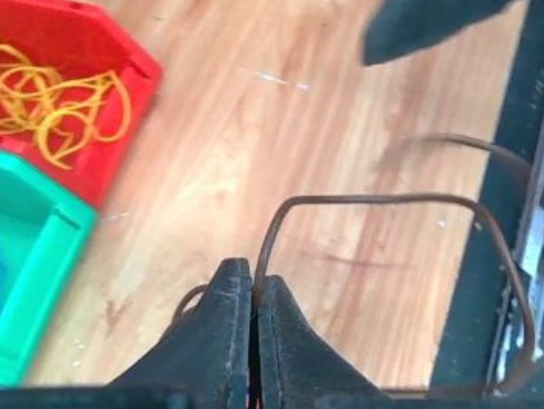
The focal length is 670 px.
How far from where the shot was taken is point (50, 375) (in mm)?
411

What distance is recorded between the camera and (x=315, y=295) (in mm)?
441

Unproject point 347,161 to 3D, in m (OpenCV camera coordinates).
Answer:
(0.055, -0.031, 0.487)

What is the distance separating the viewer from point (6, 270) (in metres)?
0.439

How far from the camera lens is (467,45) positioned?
0.537 m

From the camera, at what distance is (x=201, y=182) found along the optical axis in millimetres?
475

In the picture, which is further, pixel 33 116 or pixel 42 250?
pixel 33 116

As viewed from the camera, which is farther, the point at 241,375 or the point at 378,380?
the point at 378,380

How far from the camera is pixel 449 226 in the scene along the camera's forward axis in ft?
1.530

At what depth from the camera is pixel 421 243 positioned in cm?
46.0

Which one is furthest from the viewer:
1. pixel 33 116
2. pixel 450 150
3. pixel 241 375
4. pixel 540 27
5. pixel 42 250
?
pixel 540 27

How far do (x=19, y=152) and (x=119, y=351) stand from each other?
138mm

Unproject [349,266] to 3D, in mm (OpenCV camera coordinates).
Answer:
(52, 41, 451)

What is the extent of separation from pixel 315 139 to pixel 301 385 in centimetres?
41.8

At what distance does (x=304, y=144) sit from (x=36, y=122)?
19.3cm

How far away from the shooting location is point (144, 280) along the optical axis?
1.448 ft

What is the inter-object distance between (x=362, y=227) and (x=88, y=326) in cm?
19.5

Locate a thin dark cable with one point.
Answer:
[364, 199]
